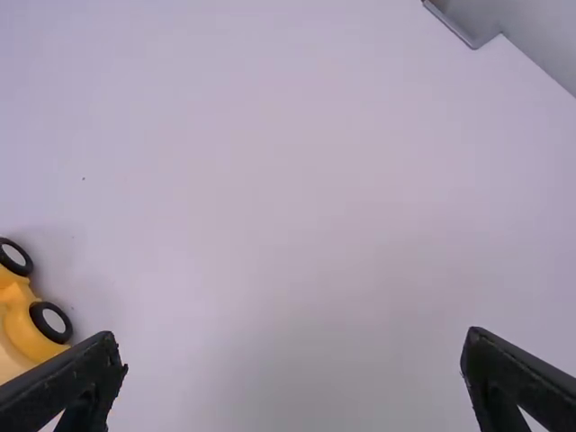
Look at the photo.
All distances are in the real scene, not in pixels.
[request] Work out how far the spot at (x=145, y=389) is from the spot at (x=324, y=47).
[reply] 10.4 inches
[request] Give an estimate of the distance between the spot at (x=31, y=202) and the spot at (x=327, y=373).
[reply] 8.6 inches
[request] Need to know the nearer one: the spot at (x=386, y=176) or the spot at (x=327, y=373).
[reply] the spot at (x=327, y=373)
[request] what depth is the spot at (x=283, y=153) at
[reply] 9.6 inches
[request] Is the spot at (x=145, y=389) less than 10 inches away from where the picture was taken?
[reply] yes
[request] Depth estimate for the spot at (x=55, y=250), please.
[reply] 8.7 inches
